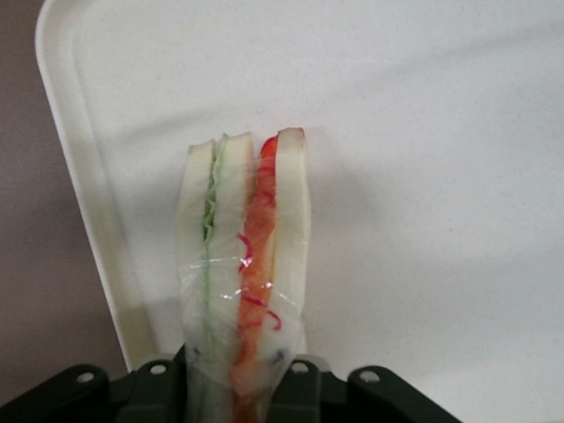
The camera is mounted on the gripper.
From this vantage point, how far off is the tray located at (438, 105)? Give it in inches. around 7.1 in
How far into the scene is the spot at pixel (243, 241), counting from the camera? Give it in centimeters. around 13.9 cm
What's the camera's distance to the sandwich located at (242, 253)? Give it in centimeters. around 13.7 cm
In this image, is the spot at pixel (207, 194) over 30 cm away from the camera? no
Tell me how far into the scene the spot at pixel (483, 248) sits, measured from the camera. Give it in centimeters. around 18.9 cm
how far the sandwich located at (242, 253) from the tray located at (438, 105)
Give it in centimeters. around 11.0 cm
